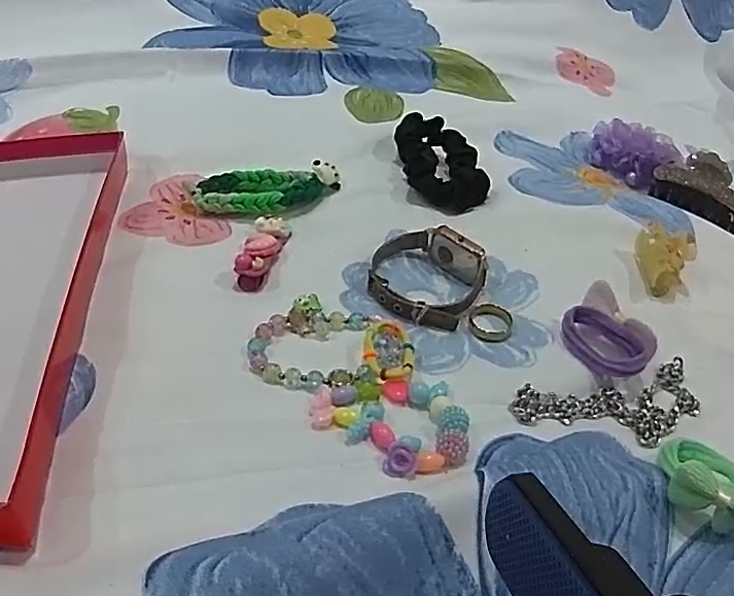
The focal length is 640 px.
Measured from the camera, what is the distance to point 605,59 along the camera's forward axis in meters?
0.656

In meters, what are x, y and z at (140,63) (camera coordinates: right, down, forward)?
(-0.179, -0.195, 0.475)

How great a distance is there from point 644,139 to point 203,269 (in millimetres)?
362

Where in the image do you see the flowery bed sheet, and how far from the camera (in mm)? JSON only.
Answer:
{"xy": [66, 32], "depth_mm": 499}

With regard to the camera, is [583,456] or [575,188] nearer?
[583,456]

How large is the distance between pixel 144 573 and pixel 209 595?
2.1 cm

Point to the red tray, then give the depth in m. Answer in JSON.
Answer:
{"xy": [86, 279], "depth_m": 0.284}

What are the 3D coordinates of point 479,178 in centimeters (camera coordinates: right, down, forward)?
(7.2, -7.4, 39.2)

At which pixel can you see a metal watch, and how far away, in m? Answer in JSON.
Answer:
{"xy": [428, 264], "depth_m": 0.349}

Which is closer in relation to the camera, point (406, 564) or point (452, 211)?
point (406, 564)

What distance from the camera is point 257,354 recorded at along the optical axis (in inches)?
10.82

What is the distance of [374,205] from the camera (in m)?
0.381

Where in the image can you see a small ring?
[490,323]

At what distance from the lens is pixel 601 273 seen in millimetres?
360

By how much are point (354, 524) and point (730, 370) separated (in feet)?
0.772

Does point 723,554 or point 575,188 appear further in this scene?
point 575,188

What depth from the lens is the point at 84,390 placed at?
24.7 centimetres

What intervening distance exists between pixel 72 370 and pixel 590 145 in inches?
16.97

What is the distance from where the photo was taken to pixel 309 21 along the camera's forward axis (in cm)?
58.2

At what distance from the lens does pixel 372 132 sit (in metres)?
0.448

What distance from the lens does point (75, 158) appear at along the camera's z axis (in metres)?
0.383
